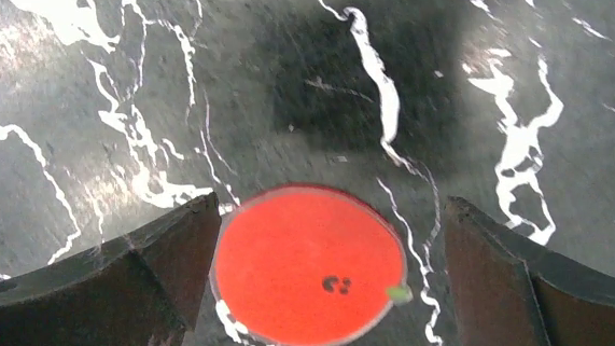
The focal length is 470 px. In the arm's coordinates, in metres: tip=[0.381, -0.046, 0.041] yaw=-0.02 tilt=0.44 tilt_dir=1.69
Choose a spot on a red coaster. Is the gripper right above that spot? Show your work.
Red coaster: at (310, 261)
Going straight down, the gripper lands at: (333, 165)
Error right in the picture ≈ -0.010 m
Error up in the picture ≈ -0.046 m
Picture right, in the arm's axes = (cos(yaw), sin(yaw)) = (cos(-0.02), sin(-0.02)) = (1.000, -0.020)
Picture up, in the arm's axes = (-sin(yaw), cos(yaw)) = (0.020, 1.000)
Move = error right * picture right + error up * picture up = -0.010 * (1.000, -0.020) + (-0.046) * (0.020, 1.000) = (-0.011, -0.046) m
Target = tip + move = (0.381, -0.046) + (-0.011, -0.046) = (0.370, -0.092) m
Length of the move = sqrt((-0.011)^2 + (-0.046)^2) = 0.047 m
Lined up (within 0.02 m)? 0.047 >= 0.02, so no
